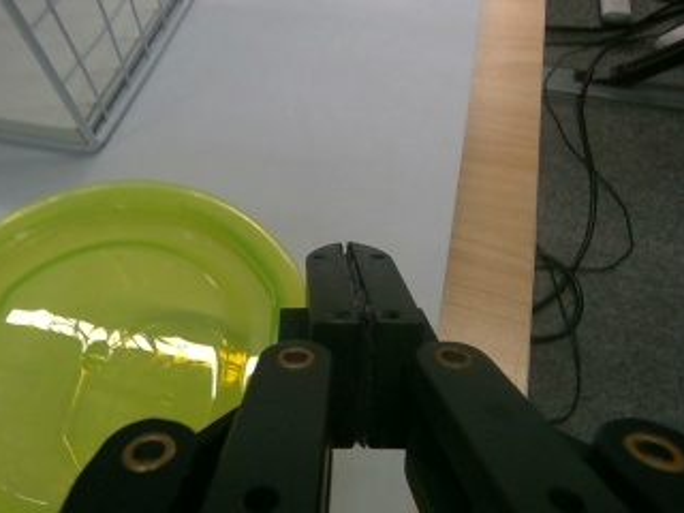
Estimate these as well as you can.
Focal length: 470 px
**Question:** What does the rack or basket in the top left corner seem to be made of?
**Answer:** It seems to be made of metal wire.

**Question:** Is it the spot at pixel (11, 199) or the spot at pixel (625, 146) that's farther from the camera? Tell me briefly.
**Answer:** The spot at pixel (625, 146) sits farther back.

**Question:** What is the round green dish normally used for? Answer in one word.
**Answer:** Serving

**Question:** Which is the far one, the green tub @ (69, 353) or the spot at pixel (554, 148)? Tell me briefly.
**Answer:** The spot at pixel (554, 148) sits farther back.

**Question:** Which one is more distant from the lens: the spot at pixel (163, 400) or the spot at pixel (430, 71)? Tell me briefly.
**Answer:** I think the spot at pixel (430, 71).

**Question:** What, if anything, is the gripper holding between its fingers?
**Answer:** The gripper is closed and isn't holding anything.

**Question:** Tell me how far into the scene the spot at pixel (266, 169) sits, measured from the camera. Tell me briefly.
**Answer:** It's 21.6 cm away.

